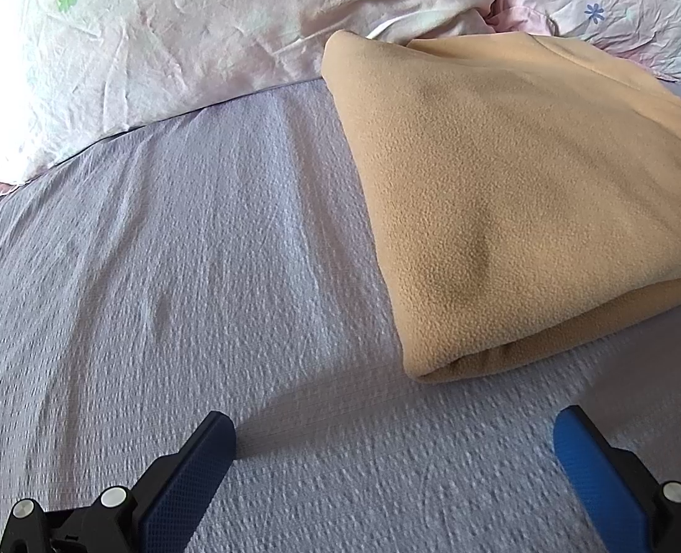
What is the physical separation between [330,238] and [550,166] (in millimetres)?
95

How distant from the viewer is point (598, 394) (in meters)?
0.105

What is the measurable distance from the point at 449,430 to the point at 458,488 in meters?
0.019

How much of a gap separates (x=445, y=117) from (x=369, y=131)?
31 millimetres

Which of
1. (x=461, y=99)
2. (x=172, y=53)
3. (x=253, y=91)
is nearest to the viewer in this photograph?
(x=461, y=99)

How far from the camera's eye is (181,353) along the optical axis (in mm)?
140

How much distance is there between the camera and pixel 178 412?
124mm

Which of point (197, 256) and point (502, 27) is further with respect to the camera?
point (502, 27)

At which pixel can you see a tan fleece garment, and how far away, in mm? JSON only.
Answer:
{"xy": [540, 199], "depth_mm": 114}

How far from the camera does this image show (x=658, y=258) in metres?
0.099

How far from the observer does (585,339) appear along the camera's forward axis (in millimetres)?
116

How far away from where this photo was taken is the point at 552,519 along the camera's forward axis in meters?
0.082

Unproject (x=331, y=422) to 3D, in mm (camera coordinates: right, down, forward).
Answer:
(-4, 45, 114)

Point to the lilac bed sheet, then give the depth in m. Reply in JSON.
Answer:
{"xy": [148, 286], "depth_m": 0.165}

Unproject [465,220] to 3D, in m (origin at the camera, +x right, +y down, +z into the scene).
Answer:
(0.039, -0.018, 0.115)

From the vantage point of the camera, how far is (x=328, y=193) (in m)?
0.187

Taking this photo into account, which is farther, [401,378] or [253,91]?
[253,91]

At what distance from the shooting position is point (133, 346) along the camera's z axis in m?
0.145

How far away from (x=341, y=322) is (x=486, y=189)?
6.9cm
